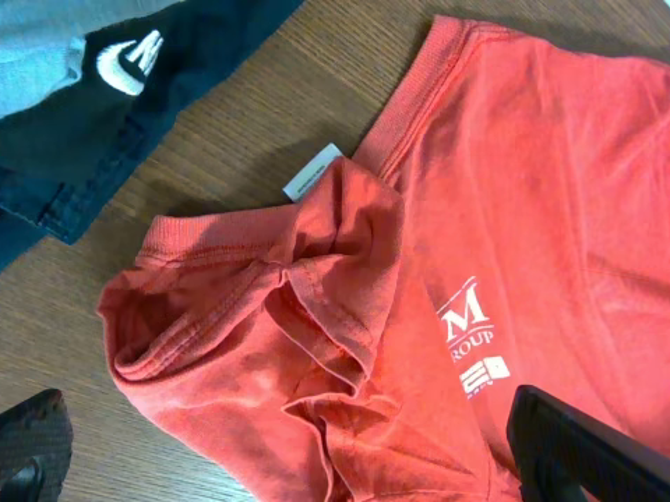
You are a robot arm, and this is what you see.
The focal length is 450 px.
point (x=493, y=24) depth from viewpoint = 23.2 cm.
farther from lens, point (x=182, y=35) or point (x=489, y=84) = Point (x=489, y=84).
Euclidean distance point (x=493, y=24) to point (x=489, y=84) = 2.9 cm.
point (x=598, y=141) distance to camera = 27.2 cm.
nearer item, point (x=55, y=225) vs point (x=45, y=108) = Point (x=45, y=108).
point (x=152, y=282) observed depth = 18.6 cm.
